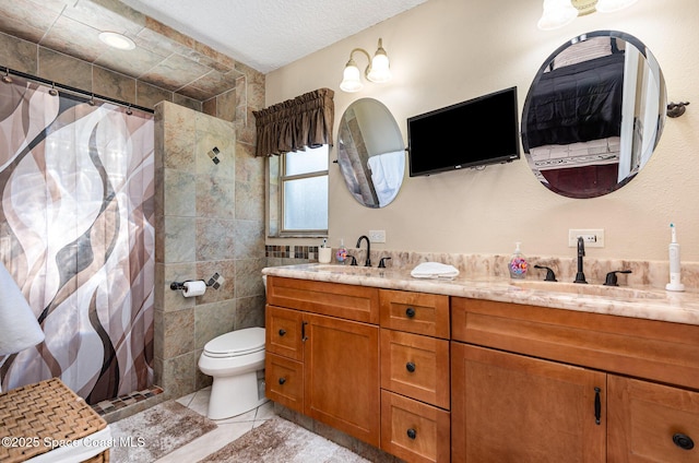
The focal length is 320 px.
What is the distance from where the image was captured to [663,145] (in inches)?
54.0

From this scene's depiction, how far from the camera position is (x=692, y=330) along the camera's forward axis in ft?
3.01

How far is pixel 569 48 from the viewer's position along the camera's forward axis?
61.6 inches

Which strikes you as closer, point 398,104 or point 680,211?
point 680,211

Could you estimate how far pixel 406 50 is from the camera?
83.2 inches

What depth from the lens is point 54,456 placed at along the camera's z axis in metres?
0.96

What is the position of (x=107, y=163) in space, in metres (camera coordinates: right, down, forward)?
(-1.73, -0.49, 2.30)

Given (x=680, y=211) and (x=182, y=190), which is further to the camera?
(x=182, y=190)

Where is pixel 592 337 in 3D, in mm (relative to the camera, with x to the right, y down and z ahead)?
(796, 349, 1050)

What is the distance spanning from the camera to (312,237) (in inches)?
104

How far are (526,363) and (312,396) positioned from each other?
3.81 feet

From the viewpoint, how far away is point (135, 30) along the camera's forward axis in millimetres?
2148

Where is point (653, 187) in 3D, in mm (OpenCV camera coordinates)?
(1318, -192, 1389)

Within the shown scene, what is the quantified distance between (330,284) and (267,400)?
3.74 feet

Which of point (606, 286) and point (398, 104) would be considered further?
point (398, 104)

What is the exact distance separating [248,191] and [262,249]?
0.55 meters

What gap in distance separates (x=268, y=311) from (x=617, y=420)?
173 cm

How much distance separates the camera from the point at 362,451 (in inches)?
67.1

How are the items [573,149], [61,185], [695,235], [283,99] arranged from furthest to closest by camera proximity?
[283,99], [61,185], [573,149], [695,235]

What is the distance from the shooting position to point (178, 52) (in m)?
2.42

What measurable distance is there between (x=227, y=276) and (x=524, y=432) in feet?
7.53

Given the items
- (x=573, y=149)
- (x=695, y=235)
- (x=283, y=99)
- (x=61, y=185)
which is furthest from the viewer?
(x=283, y=99)

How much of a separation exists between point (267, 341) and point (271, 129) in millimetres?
1745
